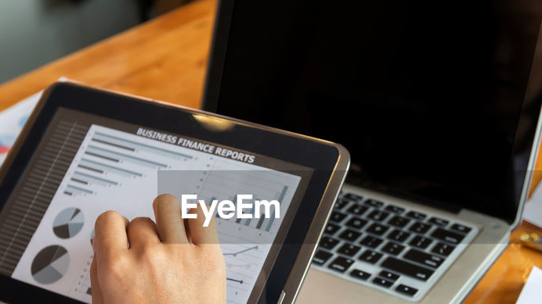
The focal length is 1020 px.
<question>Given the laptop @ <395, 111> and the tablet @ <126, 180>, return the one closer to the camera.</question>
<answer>The tablet is closest.</answer>
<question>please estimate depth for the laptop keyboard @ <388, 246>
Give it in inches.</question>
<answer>About 26.3 inches.</answer>
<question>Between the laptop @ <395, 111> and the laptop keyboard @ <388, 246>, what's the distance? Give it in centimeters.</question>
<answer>10.5 centimeters</answer>
